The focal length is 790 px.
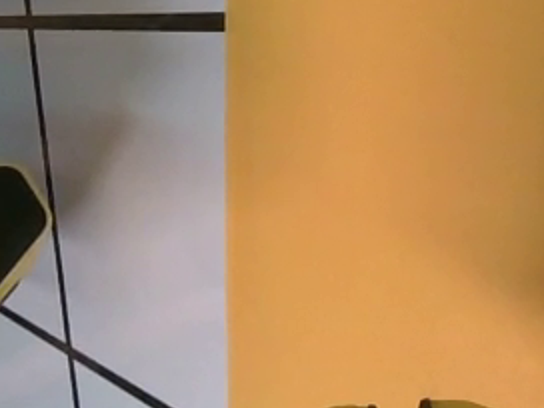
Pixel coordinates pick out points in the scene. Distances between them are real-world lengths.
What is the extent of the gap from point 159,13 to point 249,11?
0.109ft

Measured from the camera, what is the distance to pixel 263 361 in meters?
0.176

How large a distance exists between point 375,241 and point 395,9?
0.041 m

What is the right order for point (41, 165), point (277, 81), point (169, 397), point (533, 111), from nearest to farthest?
1. point (533, 111)
2. point (277, 81)
3. point (169, 397)
4. point (41, 165)

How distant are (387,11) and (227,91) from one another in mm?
49

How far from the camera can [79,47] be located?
212mm

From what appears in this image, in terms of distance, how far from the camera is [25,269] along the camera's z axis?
194 mm

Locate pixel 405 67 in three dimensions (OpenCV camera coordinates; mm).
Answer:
(22, -22, 125)

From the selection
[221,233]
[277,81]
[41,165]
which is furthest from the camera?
[41,165]

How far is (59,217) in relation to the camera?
0.796 feet

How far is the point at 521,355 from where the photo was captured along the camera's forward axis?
120 millimetres

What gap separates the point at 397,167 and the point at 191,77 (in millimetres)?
62

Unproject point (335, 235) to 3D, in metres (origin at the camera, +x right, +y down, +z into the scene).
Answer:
(0.012, 0.006, 0.147)

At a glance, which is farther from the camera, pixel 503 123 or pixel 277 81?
pixel 277 81

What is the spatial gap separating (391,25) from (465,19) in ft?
0.049

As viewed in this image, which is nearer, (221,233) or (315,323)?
(315,323)

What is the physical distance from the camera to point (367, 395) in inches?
5.96

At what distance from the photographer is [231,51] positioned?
0.528ft

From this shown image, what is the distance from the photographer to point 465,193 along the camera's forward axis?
12.1 centimetres

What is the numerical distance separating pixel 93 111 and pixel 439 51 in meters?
0.118

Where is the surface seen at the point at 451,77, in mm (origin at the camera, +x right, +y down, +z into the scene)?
(28, -20, 119)

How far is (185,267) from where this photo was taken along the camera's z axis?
0.633ft
